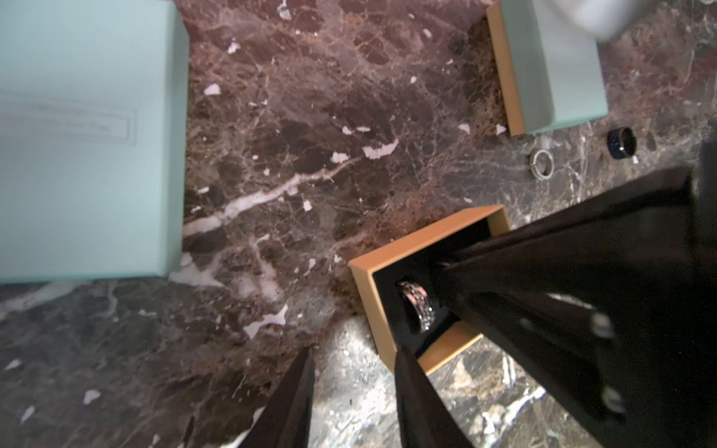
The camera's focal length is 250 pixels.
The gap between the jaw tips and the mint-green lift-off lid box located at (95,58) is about 12 cm.
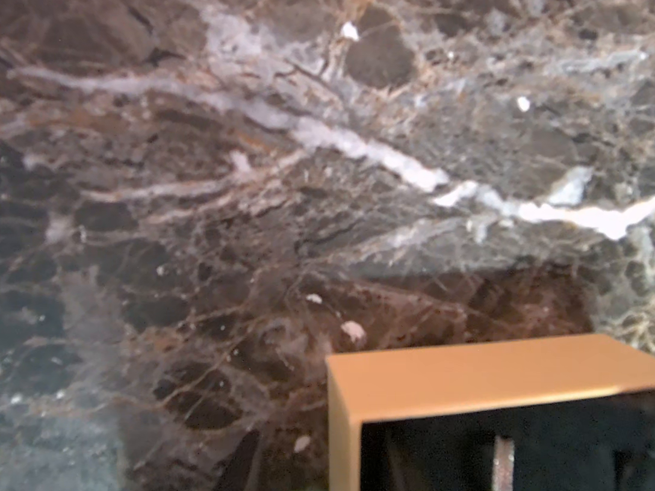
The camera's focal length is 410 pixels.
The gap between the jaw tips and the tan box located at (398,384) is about 3 cm.
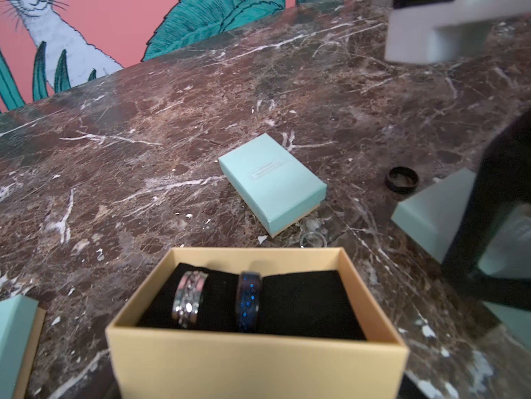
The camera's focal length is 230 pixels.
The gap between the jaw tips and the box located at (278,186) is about 11 cm.
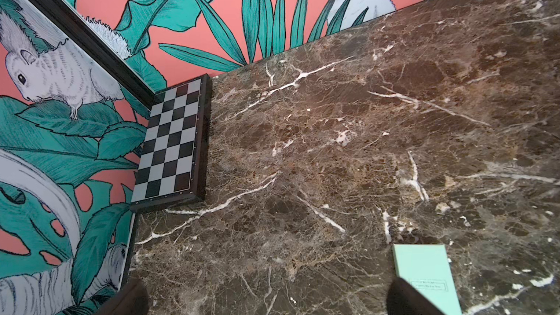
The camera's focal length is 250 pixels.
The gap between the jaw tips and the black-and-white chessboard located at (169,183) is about 40 cm.
